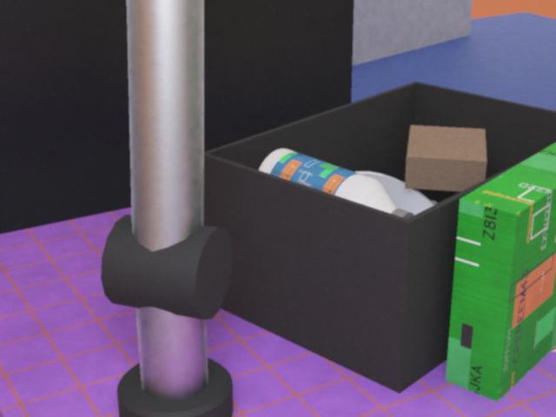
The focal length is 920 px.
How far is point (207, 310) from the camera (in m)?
0.739
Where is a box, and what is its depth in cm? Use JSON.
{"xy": [445, 158], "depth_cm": 99.8}
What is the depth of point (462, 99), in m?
1.147
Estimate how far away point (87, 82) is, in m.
1.424
